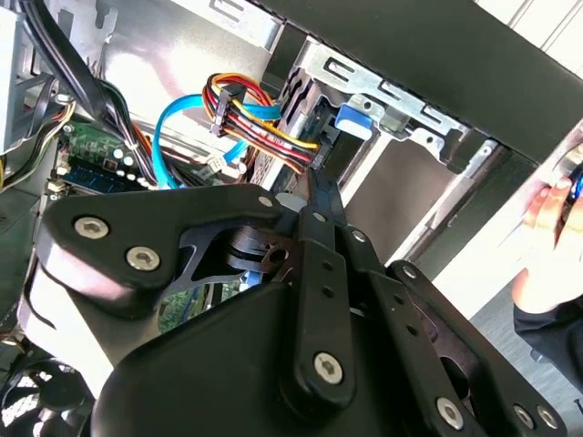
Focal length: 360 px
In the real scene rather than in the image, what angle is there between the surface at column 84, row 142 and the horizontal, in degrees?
2
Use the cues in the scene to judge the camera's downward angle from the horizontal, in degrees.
56
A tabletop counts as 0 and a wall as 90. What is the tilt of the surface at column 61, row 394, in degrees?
85
